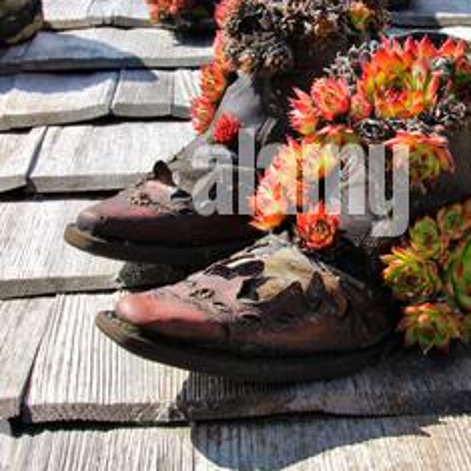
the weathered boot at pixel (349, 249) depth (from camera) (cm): 102.3
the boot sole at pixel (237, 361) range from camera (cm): 95.6
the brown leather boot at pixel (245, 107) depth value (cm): 117.4
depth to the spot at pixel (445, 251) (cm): 102.7
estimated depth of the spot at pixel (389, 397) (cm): 98.3
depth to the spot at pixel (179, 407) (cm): 96.9
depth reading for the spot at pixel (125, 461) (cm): 93.2
